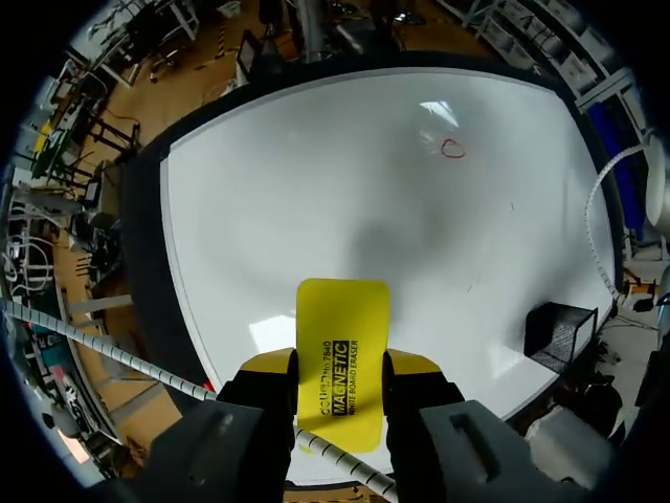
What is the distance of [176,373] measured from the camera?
22.4 centimetres

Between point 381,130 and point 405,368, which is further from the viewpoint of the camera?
point 381,130

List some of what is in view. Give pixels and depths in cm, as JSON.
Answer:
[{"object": "yellow eraser", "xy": [341, 335], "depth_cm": 9.8}]

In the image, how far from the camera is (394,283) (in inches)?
8.76

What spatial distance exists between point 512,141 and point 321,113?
0.28m

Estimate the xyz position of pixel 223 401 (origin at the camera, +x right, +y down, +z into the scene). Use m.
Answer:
(-0.038, 0.048, 0.053)

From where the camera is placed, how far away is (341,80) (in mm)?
229

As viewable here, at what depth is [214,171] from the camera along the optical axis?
228mm

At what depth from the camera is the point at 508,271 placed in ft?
0.72

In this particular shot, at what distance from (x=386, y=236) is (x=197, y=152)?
0.889 feet

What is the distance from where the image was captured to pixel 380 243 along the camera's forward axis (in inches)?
8.80

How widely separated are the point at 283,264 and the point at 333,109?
0.639 ft

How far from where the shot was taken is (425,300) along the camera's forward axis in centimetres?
22.2

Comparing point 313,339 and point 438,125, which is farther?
point 438,125

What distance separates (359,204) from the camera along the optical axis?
22.5 centimetres

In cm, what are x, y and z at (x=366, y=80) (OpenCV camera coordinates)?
(3.6, -23.9, 22.8)

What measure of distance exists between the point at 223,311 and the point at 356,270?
0.16m
